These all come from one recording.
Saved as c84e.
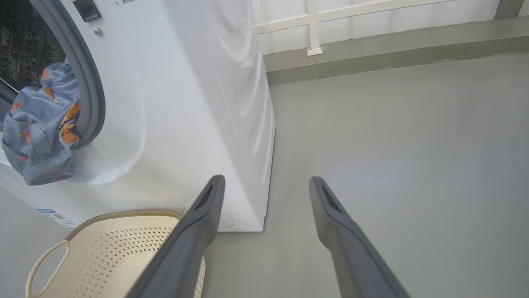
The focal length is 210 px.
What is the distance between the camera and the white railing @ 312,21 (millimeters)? 769 millimetres.
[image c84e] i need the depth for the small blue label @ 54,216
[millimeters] 510 millimetres.
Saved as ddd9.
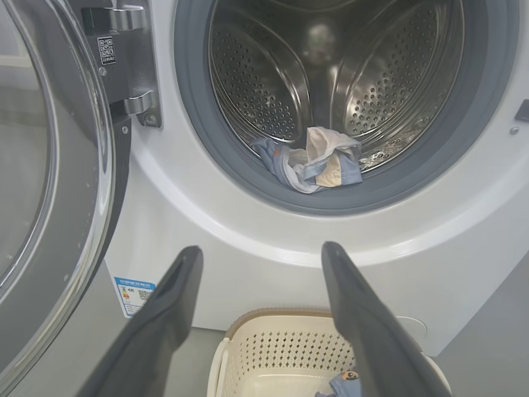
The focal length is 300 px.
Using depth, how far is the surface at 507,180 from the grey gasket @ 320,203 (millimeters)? 213 millimetres.
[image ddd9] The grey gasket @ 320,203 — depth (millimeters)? 392 millimetres.
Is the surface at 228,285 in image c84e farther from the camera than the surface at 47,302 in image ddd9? Yes.
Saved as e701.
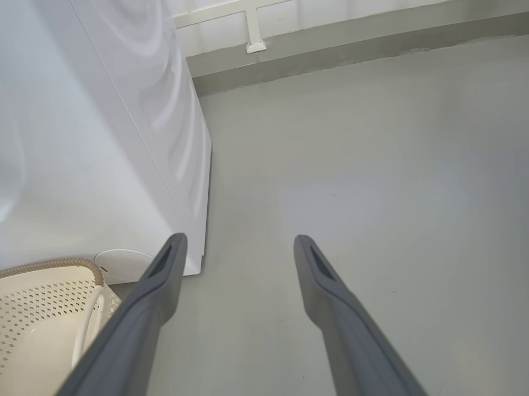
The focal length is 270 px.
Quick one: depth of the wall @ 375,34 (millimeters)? 799 millimetres.
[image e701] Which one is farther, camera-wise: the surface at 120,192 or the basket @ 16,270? The basket @ 16,270.
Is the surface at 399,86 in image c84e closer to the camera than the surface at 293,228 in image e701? No.
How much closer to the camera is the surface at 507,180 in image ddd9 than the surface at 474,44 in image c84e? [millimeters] 365 millimetres.
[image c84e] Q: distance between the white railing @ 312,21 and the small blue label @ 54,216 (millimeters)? 982 millimetres.
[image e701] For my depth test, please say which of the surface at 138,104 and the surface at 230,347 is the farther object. The surface at 230,347.
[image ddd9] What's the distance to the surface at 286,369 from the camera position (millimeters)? 498 millimetres.
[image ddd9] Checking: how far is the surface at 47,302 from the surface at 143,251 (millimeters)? 228 millimetres.
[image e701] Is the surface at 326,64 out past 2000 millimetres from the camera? No.
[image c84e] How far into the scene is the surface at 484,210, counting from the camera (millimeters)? 364 millimetres.
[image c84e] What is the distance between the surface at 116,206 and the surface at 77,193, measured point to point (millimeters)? 80 millimetres.
